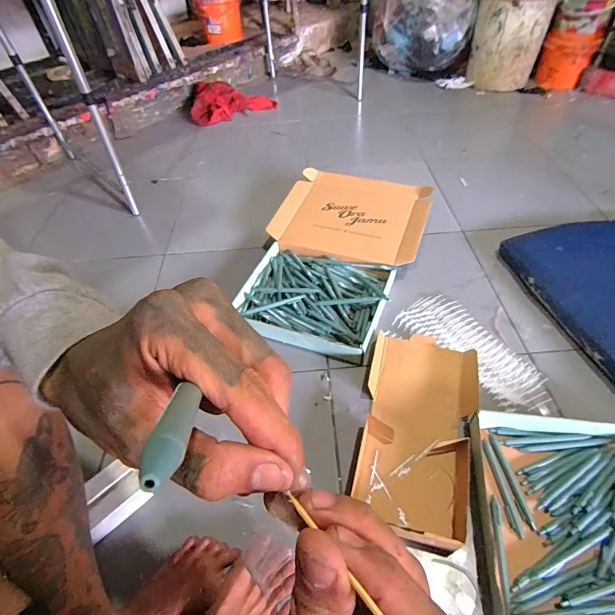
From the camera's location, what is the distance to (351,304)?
31.31 inches

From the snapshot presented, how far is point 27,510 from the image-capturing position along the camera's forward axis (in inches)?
11.81

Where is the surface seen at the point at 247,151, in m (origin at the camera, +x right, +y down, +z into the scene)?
(-0.215, -0.560, 1.347)

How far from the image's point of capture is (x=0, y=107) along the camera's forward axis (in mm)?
1250

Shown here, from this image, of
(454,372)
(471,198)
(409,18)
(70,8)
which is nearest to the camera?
(454,372)

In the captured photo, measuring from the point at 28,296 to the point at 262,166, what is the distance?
1158 millimetres

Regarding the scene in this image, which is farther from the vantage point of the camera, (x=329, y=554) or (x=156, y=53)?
(x=156, y=53)

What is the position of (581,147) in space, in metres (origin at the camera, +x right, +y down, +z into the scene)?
(0.903, -0.525, 1.205)

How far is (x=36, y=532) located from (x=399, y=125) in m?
1.415

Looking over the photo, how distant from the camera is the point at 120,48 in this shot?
1475mm

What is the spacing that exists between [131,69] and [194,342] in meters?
1.841

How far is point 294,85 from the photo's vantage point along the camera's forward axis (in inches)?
70.12

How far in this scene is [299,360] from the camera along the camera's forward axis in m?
0.748

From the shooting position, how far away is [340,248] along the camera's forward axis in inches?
35.25

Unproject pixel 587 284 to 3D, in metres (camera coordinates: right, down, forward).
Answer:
(0.582, -0.047, 0.755)

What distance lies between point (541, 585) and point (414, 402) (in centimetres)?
29.5

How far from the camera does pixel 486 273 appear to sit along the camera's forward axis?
86.7 cm

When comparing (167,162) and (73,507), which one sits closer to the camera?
(73,507)

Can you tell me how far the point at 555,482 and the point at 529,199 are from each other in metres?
0.801

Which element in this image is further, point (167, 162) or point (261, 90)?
point (261, 90)

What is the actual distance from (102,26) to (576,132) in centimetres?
173.9

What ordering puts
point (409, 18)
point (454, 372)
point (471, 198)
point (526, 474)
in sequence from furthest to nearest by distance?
point (409, 18) > point (471, 198) > point (454, 372) > point (526, 474)

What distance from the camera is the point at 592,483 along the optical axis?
54.0 cm
